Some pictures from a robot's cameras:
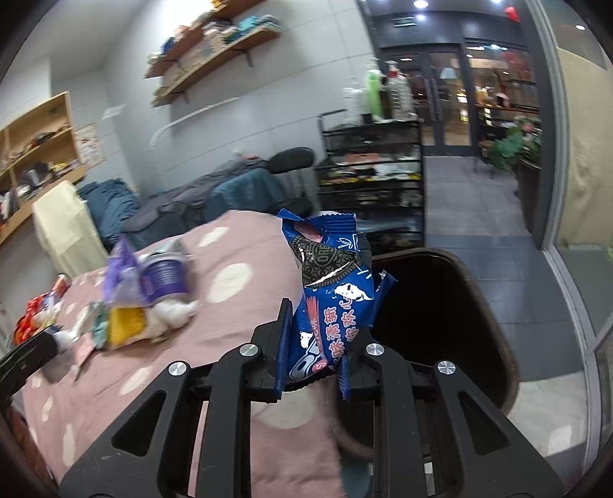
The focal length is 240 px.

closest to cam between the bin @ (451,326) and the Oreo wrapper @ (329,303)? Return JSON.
{"result": "Oreo wrapper"}

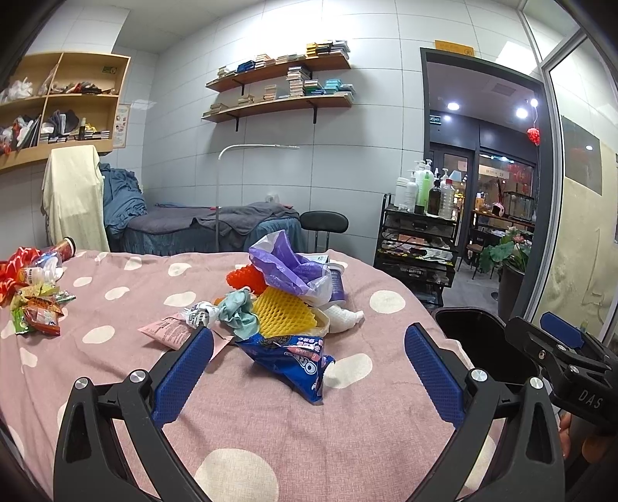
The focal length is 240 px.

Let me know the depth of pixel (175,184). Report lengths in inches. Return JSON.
{"result_in": 82.8}

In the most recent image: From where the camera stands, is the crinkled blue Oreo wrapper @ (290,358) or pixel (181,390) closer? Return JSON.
{"result": "pixel (181,390)"}

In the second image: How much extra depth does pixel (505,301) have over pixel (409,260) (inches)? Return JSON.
{"result_in": 28.5}

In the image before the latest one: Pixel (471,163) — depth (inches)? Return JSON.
{"result_in": 114.3}

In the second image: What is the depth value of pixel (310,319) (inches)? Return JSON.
{"result_in": 12.6}

